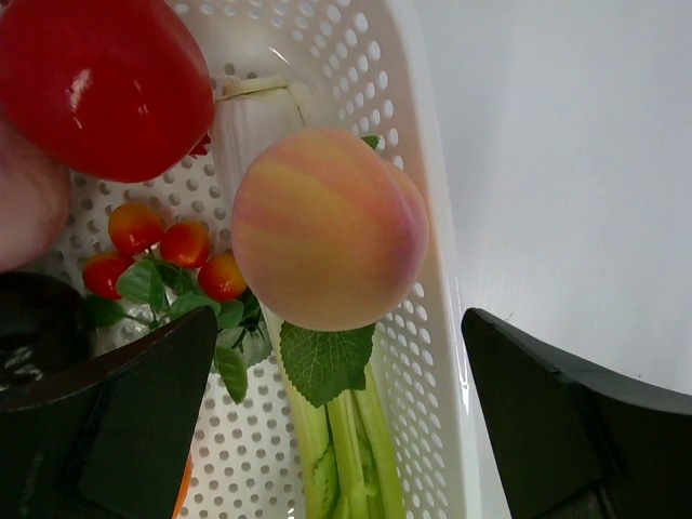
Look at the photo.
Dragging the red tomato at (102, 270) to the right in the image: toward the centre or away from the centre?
Toward the centre.
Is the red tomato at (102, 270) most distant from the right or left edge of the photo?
Right.
